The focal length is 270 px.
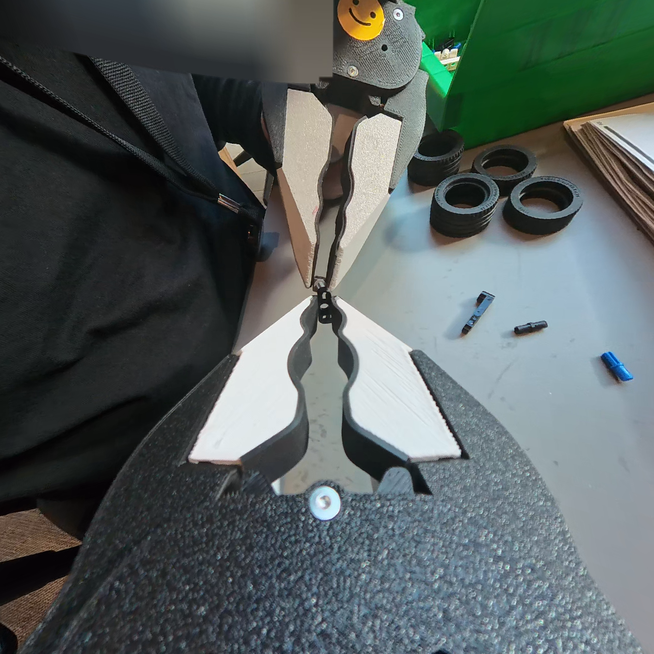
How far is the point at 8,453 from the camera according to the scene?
0.14 meters

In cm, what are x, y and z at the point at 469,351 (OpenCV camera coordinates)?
(8.6, 1.5, 16.6)

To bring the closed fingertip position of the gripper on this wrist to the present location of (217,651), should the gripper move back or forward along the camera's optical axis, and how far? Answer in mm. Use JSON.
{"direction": "back", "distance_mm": 116}

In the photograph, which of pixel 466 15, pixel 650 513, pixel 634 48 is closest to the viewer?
pixel 650 513

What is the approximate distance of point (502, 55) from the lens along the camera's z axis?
0.18 meters

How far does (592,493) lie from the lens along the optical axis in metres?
0.13

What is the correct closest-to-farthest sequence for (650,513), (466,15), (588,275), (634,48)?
(650,513) → (588,275) → (634,48) → (466,15)

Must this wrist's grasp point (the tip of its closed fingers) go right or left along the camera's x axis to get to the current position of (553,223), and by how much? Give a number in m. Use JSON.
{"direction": "right", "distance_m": 0.149}

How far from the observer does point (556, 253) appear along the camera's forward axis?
18.1cm

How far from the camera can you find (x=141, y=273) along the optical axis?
162 mm

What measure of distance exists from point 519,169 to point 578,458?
8.18 inches

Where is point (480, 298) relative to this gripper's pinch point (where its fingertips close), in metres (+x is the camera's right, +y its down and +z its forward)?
(0.099, -0.004, 0.022)

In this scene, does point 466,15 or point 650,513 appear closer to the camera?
point 650,513

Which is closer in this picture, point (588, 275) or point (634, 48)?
point (588, 275)

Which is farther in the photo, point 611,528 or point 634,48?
point 634,48

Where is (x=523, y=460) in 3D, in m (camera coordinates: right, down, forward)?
(0.045, 0.031, 0.063)

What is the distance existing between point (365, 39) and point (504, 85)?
0.12 m

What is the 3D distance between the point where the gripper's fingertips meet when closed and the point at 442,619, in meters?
0.13

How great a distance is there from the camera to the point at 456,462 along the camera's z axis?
0.207 feet

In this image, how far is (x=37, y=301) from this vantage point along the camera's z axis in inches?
5.03

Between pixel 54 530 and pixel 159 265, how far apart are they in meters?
1.30

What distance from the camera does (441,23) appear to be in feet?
1.00

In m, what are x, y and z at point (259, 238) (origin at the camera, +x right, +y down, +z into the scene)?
(-0.059, -0.077, 0.238)

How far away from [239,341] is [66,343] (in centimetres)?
9.5

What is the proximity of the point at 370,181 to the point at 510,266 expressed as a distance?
0.370ft

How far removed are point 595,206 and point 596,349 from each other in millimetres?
110

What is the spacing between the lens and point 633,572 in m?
0.11
